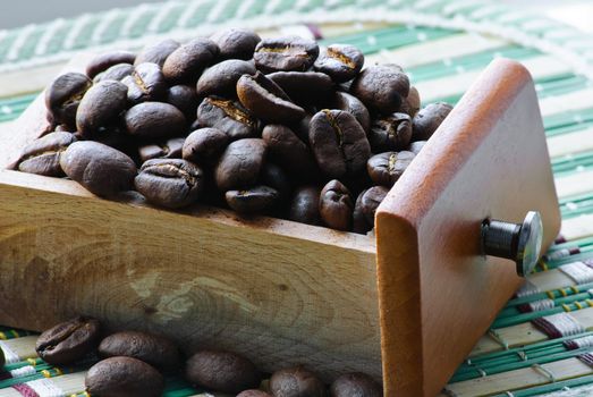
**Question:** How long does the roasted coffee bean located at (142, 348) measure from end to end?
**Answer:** 1.2 cm

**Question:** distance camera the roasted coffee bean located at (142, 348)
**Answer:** 27.0 cm

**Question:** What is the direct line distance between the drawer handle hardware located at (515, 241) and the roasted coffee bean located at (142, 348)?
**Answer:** 5.9 cm

